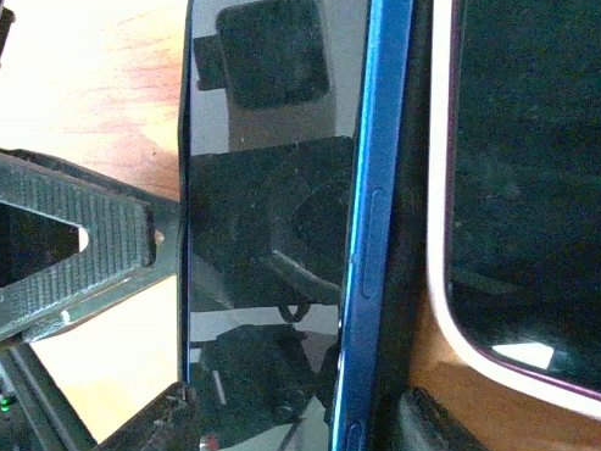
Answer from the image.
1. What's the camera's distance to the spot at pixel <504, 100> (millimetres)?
68 millimetres
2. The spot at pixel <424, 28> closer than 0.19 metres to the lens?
yes
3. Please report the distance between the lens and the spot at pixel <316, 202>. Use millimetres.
89 millimetres
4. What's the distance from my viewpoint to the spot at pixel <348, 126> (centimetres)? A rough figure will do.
8 centimetres
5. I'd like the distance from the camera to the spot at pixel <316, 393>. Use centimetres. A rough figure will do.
9 centimetres
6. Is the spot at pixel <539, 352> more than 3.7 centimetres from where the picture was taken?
yes
